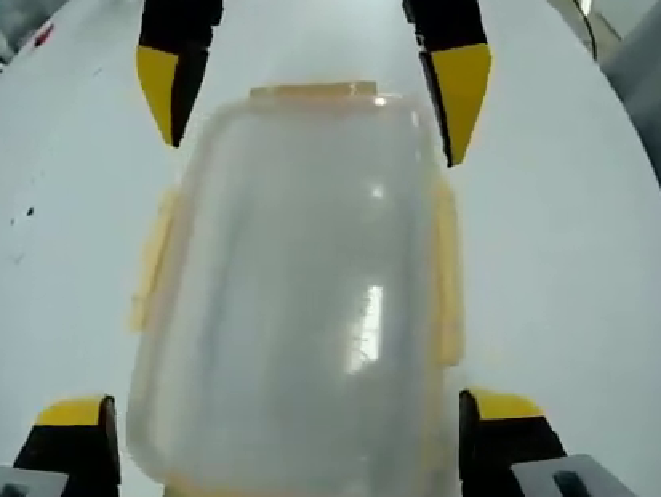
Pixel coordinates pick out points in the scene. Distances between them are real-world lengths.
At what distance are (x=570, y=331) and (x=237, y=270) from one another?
0.206 metres

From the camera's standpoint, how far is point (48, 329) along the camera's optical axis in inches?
7.59

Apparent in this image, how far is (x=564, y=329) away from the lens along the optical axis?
0.534ft

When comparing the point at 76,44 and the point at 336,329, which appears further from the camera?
the point at 76,44

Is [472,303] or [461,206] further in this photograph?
[461,206]

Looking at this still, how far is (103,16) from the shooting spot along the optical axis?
430 millimetres

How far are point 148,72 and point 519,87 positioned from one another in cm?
27.9

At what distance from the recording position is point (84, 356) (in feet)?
0.599

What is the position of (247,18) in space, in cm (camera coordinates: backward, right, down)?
(-31.8, -8.8, -26.5)

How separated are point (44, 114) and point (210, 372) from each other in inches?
17.14

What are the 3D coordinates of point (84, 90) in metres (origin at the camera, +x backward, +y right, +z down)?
(-0.316, -0.310, -0.204)

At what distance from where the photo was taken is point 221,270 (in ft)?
0.648

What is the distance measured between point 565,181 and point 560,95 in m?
0.102

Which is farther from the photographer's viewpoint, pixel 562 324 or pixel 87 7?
pixel 87 7

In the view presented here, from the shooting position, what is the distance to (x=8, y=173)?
0.281 meters

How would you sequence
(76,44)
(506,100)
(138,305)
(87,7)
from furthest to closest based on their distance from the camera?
1. (87,7)
2. (76,44)
3. (506,100)
4. (138,305)

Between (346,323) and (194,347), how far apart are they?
0.088 metres

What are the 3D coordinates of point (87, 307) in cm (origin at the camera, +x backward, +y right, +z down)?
(-19.8, -17.4, 4.4)

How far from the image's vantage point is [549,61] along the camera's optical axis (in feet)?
0.821

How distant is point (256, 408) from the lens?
0.531ft

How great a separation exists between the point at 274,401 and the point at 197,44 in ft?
0.561

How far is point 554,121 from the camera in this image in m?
0.220

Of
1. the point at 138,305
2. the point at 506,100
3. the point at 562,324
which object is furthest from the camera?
the point at 506,100
